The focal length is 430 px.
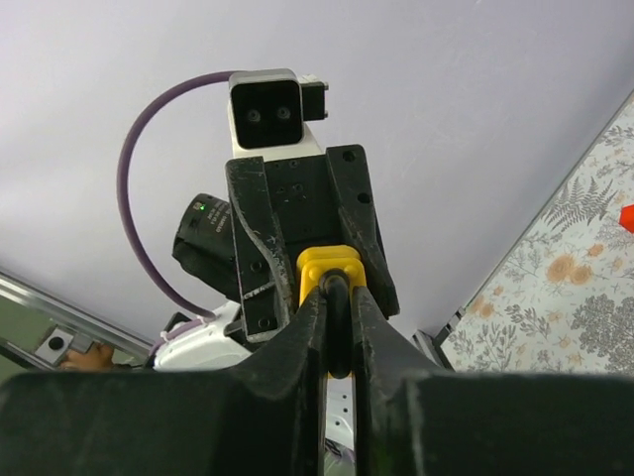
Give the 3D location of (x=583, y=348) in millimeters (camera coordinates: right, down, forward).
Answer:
(318, 132, 486)

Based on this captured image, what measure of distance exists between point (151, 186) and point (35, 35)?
27.2 cm

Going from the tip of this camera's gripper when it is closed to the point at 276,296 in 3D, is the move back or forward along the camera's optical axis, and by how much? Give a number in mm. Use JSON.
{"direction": "forward", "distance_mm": 56}

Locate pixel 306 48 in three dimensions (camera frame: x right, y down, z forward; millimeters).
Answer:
(-16, -305, 693)

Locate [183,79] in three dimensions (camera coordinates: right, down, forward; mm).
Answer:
(-211, -252, 698)

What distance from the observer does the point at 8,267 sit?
77.6 cm

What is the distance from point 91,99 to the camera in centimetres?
70.1

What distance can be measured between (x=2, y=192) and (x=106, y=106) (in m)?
0.231

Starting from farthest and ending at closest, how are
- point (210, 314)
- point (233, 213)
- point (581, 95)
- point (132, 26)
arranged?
point (581, 95) > point (132, 26) > point (210, 314) > point (233, 213)

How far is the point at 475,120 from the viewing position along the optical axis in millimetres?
735

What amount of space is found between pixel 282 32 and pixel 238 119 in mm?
496

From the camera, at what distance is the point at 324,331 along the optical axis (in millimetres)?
113

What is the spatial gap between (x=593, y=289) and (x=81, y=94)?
0.799m

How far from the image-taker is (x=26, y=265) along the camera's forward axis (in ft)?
2.545

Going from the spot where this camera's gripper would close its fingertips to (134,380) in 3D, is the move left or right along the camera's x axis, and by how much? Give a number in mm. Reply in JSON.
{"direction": "left", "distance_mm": 23}

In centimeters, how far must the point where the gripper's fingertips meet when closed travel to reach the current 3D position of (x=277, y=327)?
7.0

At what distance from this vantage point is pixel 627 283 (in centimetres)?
48.0

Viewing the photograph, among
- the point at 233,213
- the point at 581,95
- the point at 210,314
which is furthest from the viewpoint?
the point at 581,95

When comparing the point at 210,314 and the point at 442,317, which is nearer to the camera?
the point at 210,314

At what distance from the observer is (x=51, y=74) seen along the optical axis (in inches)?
27.05

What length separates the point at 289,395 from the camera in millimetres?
61

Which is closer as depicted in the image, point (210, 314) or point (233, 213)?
point (233, 213)

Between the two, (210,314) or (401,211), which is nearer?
(210,314)

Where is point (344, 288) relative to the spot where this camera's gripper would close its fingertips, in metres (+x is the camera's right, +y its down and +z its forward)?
(0.001, -0.004, -0.010)

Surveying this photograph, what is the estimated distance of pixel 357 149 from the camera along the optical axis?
0.247 meters

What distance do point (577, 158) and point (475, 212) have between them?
0.195 metres

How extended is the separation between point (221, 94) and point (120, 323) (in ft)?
1.509
